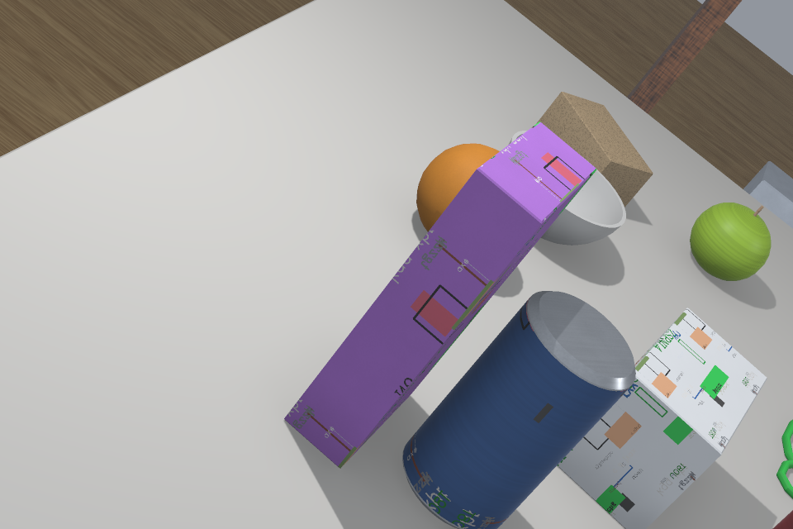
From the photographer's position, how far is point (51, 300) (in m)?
0.688

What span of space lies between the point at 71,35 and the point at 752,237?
5.453 ft

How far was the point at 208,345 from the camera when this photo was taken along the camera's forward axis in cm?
73.2

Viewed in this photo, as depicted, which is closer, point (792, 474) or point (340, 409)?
point (340, 409)

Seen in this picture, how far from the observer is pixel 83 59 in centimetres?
248.1

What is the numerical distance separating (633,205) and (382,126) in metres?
0.270

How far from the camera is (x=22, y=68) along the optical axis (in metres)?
2.350

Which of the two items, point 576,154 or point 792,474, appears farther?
point 792,474

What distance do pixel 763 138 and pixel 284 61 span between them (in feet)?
11.930

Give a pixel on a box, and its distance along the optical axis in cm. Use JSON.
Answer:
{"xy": [439, 290], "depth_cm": 66.5}

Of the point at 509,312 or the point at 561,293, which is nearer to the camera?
the point at 561,293

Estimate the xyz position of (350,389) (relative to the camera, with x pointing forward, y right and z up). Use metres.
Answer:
(0.700, -0.023, -0.062)

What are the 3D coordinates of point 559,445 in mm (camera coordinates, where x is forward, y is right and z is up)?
(702, 81, -89)

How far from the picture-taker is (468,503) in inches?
28.40

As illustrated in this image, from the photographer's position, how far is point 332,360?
699mm

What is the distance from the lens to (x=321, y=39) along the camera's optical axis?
1090 millimetres

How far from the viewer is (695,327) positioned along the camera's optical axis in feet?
2.924
